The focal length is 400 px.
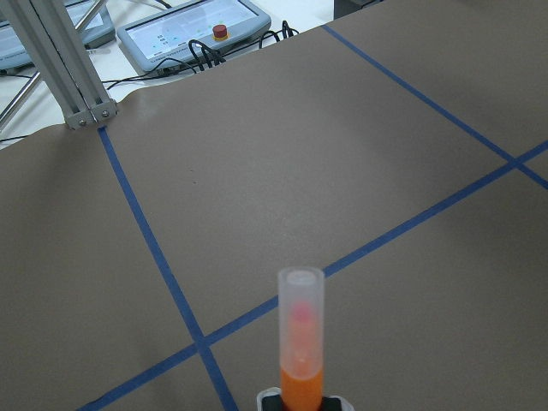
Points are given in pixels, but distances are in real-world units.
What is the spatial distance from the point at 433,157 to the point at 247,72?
1.005ft

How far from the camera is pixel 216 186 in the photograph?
0.47 meters

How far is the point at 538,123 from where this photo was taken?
482 millimetres

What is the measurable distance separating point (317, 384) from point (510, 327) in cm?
24.3

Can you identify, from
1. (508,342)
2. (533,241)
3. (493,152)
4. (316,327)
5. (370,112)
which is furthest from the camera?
(370,112)

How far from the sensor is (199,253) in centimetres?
41.3

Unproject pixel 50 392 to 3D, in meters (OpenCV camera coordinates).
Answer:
(-0.192, 0.160, 0.341)

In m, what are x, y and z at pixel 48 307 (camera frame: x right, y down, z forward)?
(-0.223, 0.099, 0.392)

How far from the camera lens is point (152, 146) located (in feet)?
1.72

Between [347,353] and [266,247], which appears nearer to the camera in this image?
[347,353]

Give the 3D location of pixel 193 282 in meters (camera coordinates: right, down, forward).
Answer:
(-0.079, 0.074, 0.393)

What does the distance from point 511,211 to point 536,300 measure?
9.9cm

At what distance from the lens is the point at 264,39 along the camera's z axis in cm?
83.7

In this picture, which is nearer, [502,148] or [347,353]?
[347,353]

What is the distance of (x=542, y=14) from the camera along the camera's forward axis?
2.069ft

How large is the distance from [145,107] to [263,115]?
17.7 cm

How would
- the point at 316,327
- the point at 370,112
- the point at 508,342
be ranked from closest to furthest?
the point at 316,327
the point at 508,342
the point at 370,112

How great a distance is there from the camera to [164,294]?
1.272ft

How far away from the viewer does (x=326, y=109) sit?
0.54 m

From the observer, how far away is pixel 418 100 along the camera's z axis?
52.9cm

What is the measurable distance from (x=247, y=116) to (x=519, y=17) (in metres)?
0.47

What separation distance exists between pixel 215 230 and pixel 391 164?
0.22 m

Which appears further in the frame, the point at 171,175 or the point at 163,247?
the point at 171,175
